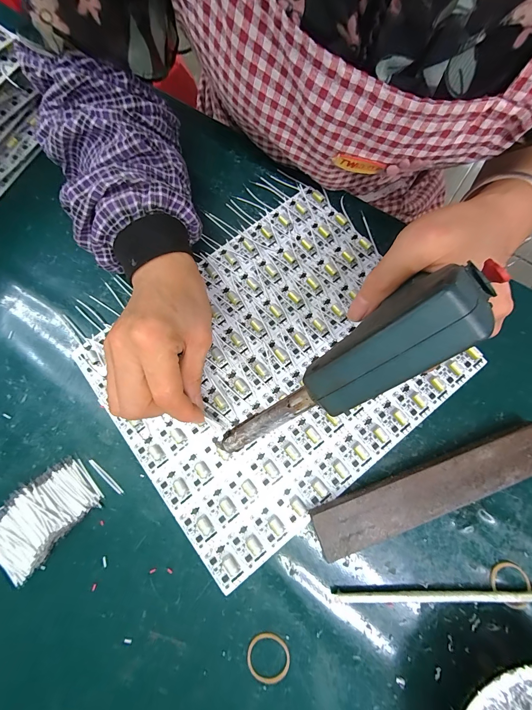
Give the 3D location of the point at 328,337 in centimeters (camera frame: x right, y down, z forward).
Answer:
(5.7, -1.6, 26.6)

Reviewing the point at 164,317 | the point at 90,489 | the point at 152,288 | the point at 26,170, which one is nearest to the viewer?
the point at 164,317

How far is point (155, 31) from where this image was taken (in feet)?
0.738

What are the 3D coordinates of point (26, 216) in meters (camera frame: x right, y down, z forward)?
(-0.252, -0.145, 0.305)

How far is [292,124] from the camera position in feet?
0.714

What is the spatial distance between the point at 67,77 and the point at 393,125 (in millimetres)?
246

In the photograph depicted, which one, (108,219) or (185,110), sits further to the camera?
(185,110)

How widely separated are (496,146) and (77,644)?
0.480m

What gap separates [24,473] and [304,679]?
0.270m

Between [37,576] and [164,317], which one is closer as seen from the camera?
[164,317]

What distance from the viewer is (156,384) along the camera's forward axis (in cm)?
18.9

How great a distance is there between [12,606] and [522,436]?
16.51 inches

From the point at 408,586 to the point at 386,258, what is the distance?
24.1cm

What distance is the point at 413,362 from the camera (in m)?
0.122

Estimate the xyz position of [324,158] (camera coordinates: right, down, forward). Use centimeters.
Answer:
(4.7, -15.8, 23.4)

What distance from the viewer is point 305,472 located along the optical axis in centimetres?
23.9

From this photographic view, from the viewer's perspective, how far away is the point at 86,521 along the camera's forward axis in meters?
0.235

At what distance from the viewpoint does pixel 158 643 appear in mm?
213

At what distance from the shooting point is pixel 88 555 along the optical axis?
22.9 centimetres

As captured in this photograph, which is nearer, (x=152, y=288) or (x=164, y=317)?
(x=164, y=317)

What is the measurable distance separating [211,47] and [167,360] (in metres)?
0.214

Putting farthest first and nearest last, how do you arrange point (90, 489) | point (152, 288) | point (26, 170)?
point (26, 170)
point (90, 489)
point (152, 288)

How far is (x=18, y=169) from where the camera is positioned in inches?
12.29
